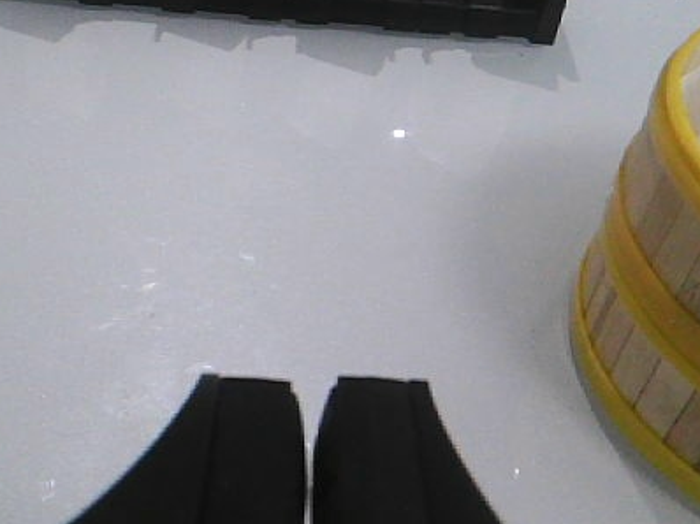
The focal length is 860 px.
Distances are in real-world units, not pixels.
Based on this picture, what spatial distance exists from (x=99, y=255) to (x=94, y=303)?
3.2 cm

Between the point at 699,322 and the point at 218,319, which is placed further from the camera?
the point at 218,319

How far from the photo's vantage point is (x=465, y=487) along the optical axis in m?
0.093

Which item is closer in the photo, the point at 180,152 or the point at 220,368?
the point at 220,368

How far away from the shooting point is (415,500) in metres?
0.089

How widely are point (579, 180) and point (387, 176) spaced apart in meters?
0.112

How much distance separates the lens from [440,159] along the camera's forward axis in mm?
509

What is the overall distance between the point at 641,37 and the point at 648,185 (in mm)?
323

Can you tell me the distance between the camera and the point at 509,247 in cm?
46.2

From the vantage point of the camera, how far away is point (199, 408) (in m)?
0.104

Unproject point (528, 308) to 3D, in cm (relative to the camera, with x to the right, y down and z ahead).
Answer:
(8.8, 2.3, 43.2)

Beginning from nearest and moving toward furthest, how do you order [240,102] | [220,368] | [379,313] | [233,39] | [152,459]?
[152,459]
[220,368]
[379,313]
[240,102]
[233,39]

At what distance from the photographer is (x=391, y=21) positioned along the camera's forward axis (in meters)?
0.599

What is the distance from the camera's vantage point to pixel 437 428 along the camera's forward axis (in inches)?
4.14

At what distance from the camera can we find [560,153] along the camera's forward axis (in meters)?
0.525

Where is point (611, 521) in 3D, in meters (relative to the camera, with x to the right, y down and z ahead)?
(0.104, 0.104, 0.354)

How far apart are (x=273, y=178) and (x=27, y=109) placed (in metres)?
0.155

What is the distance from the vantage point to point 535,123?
21.42 inches

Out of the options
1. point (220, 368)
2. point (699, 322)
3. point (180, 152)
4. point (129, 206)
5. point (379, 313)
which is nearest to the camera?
point (699, 322)

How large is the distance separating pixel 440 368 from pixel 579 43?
321mm

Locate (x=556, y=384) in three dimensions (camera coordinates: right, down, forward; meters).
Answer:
(0.094, 0.056, 0.400)

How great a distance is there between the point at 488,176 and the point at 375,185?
67 mm
